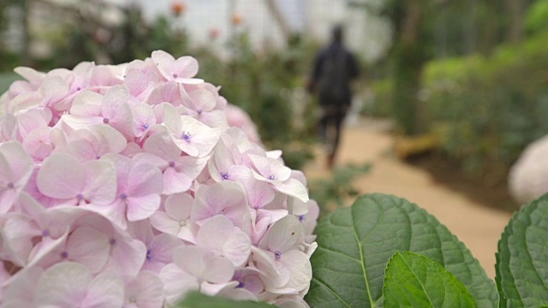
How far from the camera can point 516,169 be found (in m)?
3.24

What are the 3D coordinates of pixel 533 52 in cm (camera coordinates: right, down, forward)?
(284, -111, 562)

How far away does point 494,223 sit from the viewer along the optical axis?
405 centimetres

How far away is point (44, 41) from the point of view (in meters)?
5.53

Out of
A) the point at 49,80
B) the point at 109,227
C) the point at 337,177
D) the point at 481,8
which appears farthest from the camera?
the point at 481,8

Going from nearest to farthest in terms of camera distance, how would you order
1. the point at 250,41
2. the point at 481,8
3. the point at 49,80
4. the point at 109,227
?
the point at 109,227, the point at 49,80, the point at 250,41, the point at 481,8

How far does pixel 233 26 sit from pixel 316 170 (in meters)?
2.07

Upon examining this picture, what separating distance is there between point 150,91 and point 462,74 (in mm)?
7424

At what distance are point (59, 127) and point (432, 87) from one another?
9.84 metres

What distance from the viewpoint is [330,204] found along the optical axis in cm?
235

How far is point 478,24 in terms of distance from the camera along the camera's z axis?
695 inches

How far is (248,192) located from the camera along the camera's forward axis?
1.59 ft

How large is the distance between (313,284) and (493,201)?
4587 mm

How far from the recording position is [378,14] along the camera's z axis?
28.4 feet

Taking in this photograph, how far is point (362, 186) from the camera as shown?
201 inches

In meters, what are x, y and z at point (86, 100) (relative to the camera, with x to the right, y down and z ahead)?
(-0.19, -0.05, 0.52)

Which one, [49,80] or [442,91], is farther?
[442,91]

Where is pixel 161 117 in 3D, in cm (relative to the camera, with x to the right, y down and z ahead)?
(-11, -4, 51)

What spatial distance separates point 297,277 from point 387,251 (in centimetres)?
17

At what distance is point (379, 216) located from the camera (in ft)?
2.12

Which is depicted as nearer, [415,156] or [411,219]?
[411,219]

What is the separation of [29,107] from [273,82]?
292cm

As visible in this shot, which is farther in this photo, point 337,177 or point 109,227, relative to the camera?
point 337,177
